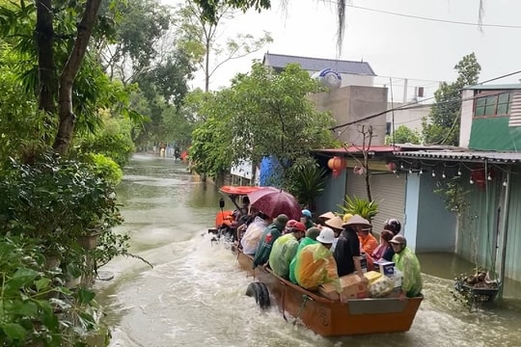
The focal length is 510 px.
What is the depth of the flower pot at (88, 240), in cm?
577.9
